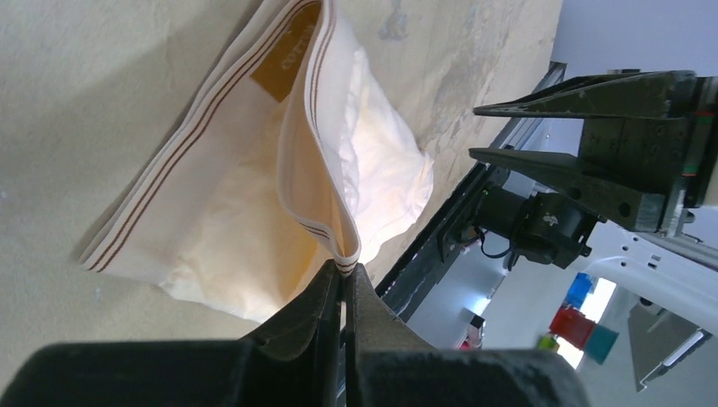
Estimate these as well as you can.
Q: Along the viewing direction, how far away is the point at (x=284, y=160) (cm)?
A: Approx. 16.0cm.
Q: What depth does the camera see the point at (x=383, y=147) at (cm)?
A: Approx. 26.4cm.
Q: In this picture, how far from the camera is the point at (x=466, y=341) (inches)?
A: Approx. 38.2in.
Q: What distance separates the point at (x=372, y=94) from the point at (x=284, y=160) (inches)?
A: Approx. 3.8in.
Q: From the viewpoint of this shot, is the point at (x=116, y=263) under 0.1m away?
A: No.
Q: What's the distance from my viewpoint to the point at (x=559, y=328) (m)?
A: Approx. 2.447m.
